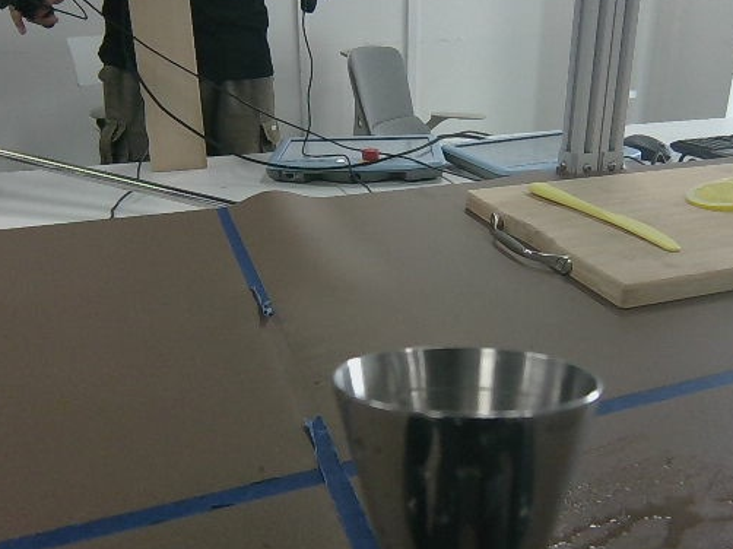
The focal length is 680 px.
The scene depth at pixel (244, 183) is 112.5 cm.
The depth of pixel (86, 529) is 26.4 cm.
Going straight from pixel (301, 408) to pixel (463, 66) covers 255.1 cm.
From the camera's viewpoint, the closer of pixel (301, 408) and pixel (463, 66) is pixel (301, 408).
The camera is separated from pixel (703, 256) by 46.2 cm.
Pixel (241, 386) appears at a camera distance of 35.5 cm.
